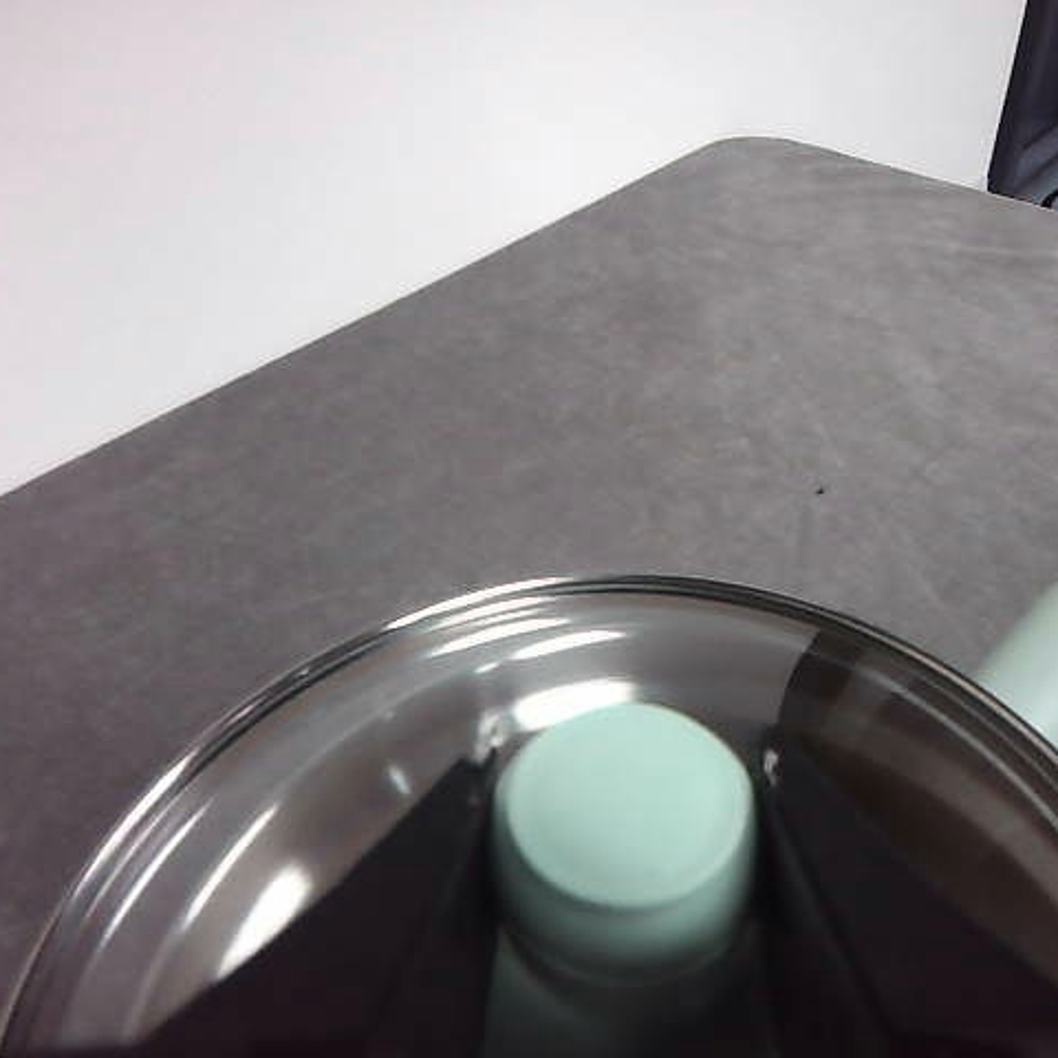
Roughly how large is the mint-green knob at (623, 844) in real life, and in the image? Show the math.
True span ~ 2.9 cm
Opposite edges: (623, 706), (623, 979)
Apparent span = 979 - 706 = 273 px
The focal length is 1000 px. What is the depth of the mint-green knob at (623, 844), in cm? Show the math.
Distance = focal length * true span / apparent span = 1000 * 2.9 / 273 = 10.6 cm
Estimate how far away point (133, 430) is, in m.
0.49
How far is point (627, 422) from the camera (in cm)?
50.3
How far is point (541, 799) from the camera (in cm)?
10.9
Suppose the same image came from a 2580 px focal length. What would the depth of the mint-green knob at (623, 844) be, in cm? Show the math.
Distance = focal length * true span / apparent span = 2580 * 2.9 / 273 = 27.4 cm
